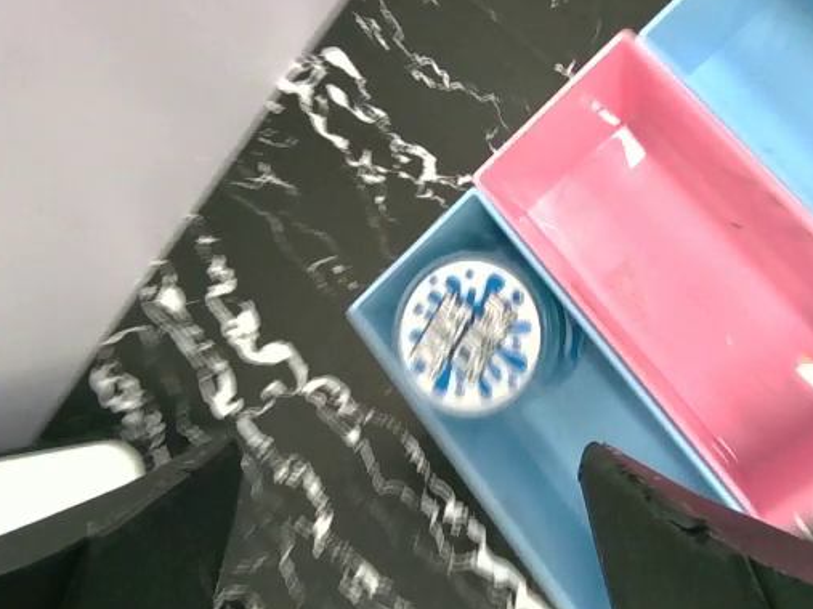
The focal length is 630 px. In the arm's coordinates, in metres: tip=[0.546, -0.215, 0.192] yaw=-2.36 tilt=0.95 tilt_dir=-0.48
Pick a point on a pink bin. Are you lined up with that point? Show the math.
Pink bin: at (707, 308)
Spot straight below the gripper: (548, 424)
Offset right in the picture ≈ 0.071 m
Offset up in the picture ≈ 0.053 m
Picture right, in the arm's axes = (cos(yaw), sin(yaw)) = (cos(-2.36), sin(-2.36)) = (-0.710, -0.704)
Picture up, in the arm's axes = (-sin(yaw), cos(yaw)) = (0.704, -0.710)
Move = offset right × picture right + offset up × picture up = 0.071 × (-0.710, -0.704) + 0.053 × (0.704, -0.710) = (-0.013, -0.088) m
New position = tip + move = (0.546, -0.215) + (-0.013, -0.088) = (0.533, -0.303) m
Distance to move = √((-0.013)² + (-0.088)²) = 0.089 m
Lined up (within 0.02 m)? 0.089 ≥ 0.02, so no
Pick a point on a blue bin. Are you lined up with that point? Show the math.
Blue bin: at (565, 422)
Spot straight below the gripper: (548, 424)
Offset right in the picture ≈ 0.008 m
Offset up in the picture ≈ 0.001 m
Picture right, in the arm's axes = (cos(yaw), sin(yaw)) = (cos(-2.36), sin(-2.36)) = (-0.710, -0.704)
Picture up, in the arm's axes = (-sin(yaw), cos(yaw)) = (0.704, -0.710)
Move = offset right × picture right + offset up × picture up = 0.008 × (-0.710, -0.704) + 0.001 × (0.704, -0.710) = (-0.005, -0.006) m
New position = tip + move = (0.546, -0.215) + (-0.005, -0.006) = (0.541, -0.221) m
Distance to move = √((-0.005)² + (-0.006)²) = 0.008 m
Lined up (within 0.02 m)? 0.008 < 0.02, so yes
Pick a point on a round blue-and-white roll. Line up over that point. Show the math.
Round blue-and-white roll: at (469, 335)
Spot straight below the gripper: (548, 424)
Offset right in the picture ≈ -0.016 m
Offset up in the picture ≈ 0.037 m
Picture right, in the arm's axes = (cos(yaw), sin(yaw)) = (cos(-2.36), sin(-2.36)) = (-0.710, -0.704)
Picture up, in the arm's axes = (-sin(yaw), cos(yaw)) = (0.704, -0.710)
Move = offset right × picture right + offset up × picture up = -0.016 × (-0.710, -0.704) + 0.037 × (0.704, -0.710) = (0.037, -0.015) m
New position = tip + move = (0.546, -0.215) + (0.037, -0.015) = (0.583, -0.230) m
Distance to move = √(0.037² + (-0.015)²) = 0.040 m
Lined up before moving (within 0.02 m)? 0.040 ≥ 0.02, so no
